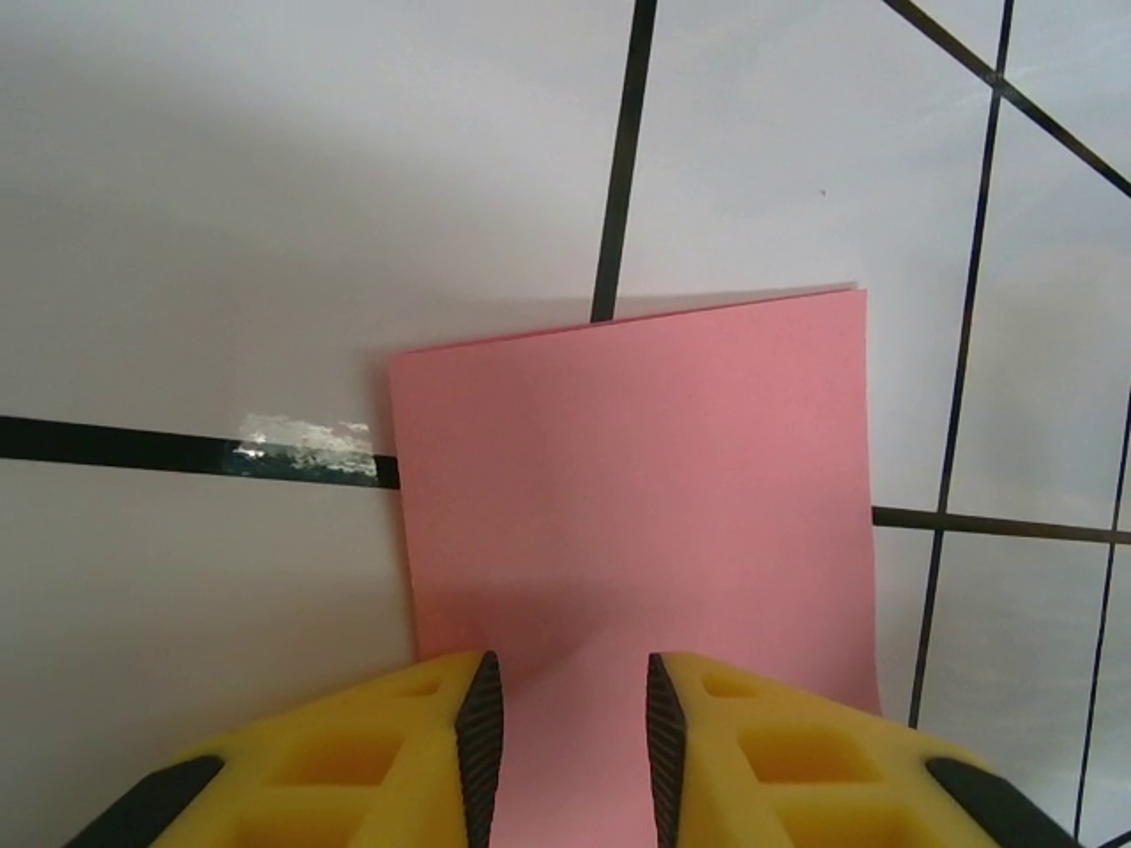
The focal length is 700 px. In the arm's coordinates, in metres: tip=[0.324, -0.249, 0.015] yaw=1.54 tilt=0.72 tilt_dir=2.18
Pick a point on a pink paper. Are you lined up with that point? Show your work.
Pink paper: pixel (638, 486)
Going straight down, the gripper lands at: (542, 664)
Error right in the image ≈ 0.016 m
Error up in the image ≈ 0.025 m
Image right, in the arm's axes = (cos(yaw), sin(yaw)) = (cos(1.54), sin(1.54)) = (0.031, 1.000)
Image up, in the arm's axes = (-sin(yaw), cos(yaw)) = (-1.000, 0.031)
Move = error right * image right + error up * image up = 0.016 * (0.031, 1.000) + 0.025 * (-1.000, 0.031) = (-0.025, 0.017) m
New position = tip + move = (0.324, -0.249) + (-0.025, 0.017) = (0.299, -0.232) m
Length of the move = sqrt((-0.025)^2 + 0.017^2) = 0.030 m
Lined up (within 0.02 m)? 0.030 >= 0.02, so no
